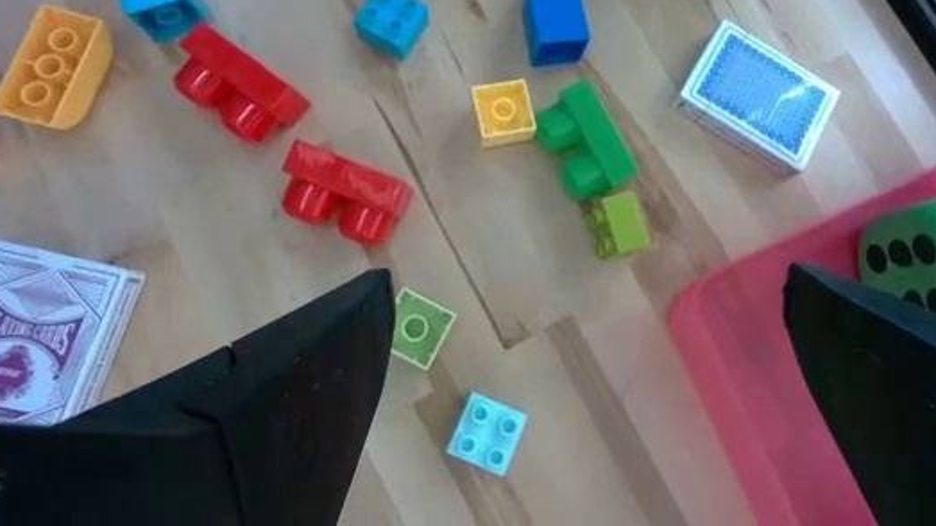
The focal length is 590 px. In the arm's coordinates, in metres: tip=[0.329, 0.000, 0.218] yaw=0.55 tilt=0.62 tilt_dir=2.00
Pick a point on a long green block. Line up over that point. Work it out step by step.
Long green block: at (577, 133)
Going straight down, the gripper lands at: (531, 335)
Offset right in the picture ≈ 0.023 m
Offset up in the picture ≈ 0.115 m
Picture right, in the arm's axes = (cos(yaw), sin(yaw)) = (cos(0.55), sin(0.55)) = (0.853, 0.523)
Picture up, in the arm's axes = (-sin(yaw), cos(yaw)) = (-0.523, 0.853)
Move = offset right · picture right + offset up · picture up = 0.023 · (0.853, 0.523) + 0.115 · (-0.523, 0.853) = (-0.041, 0.110) m
Goal = tip + move = (0.329, 0.000) + (-0.041, 0.110) = (0.288, 0.110) m
Distance to move = √((-0.041)² + 0.110²) = 0.117 m
Lined up already (within 0.02 m)? 0.117 ≥ 0.02, so no
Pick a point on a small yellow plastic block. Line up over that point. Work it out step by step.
Small yellow plastic block: at (52, 81)
Going straight down, the gripper lands at: (531, 335)
Offset right in the picture ≈ -0.258 m
Offset up in the picture ≈ 0.126 m
Picture right, in the arm's axes = (cos(yaw), sin(yaw)) = (cos(0.55), sin(0.55)) = (0.853, 0.523)
Picture up, in the arm's axes = (-sin(yaw), cos(yaw)) = (-0.523, 0.853)
Move = offset right · picture right + offset up · picture up = -0.258 · (0.853, 0.523) + 0.126 · (-0.523, 0.853) = (-0.286, -0.027) m
Goal = tip + move = (0.329, 0.000) + (-0.286, -0.027) = (0.043, -0.027) m
Distance to move = √((-0.286)² + (-0.027)²) = 0.287 m
Lined up already (within 0.02 m)? 0.287 ≥ 0.02, so no
